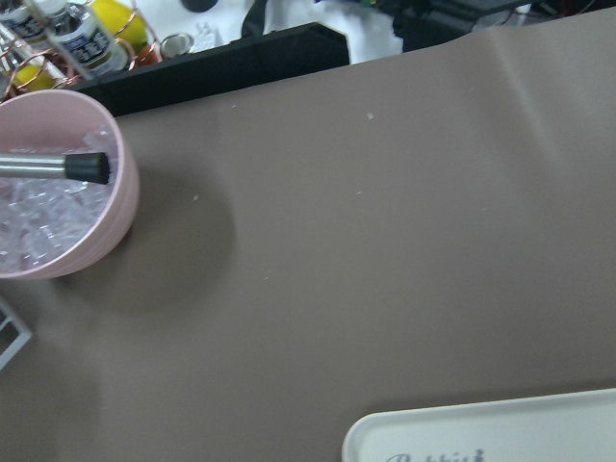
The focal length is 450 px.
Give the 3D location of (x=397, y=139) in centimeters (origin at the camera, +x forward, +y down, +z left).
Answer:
(48.4, -10.2, -9.7)

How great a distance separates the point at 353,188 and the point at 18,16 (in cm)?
41.5

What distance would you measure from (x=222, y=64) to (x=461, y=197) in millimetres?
303

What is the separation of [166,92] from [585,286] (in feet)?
1.59

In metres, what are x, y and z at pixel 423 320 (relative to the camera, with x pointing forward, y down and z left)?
(0.417, 0.081, -0.107)

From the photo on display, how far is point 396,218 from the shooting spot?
455 millimetres

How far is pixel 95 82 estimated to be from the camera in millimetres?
525

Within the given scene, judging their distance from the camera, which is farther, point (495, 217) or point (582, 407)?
point (495, 217)

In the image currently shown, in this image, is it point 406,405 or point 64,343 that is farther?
point 64,343

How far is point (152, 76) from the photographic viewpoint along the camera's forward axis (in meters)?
0.52

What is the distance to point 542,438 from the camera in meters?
0.37

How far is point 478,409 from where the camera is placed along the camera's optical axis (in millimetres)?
383

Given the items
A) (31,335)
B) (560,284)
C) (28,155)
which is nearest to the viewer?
(560,284)

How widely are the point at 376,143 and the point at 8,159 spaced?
1.215 ft

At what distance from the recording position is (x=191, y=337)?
0.44m

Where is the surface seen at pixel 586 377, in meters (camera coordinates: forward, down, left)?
(0.381, 0.123, -0.238)

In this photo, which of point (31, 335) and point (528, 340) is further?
point (31, 335)

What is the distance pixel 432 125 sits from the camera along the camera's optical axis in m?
0.48

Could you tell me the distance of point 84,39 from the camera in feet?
1.69

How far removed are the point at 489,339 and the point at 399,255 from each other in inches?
4.34

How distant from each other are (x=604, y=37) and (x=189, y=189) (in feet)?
1.61

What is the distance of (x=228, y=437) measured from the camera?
40.8cm

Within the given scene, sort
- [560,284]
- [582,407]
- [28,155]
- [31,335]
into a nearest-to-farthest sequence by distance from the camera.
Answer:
[582,407] < [560,284] < [28,155] < [31,335]
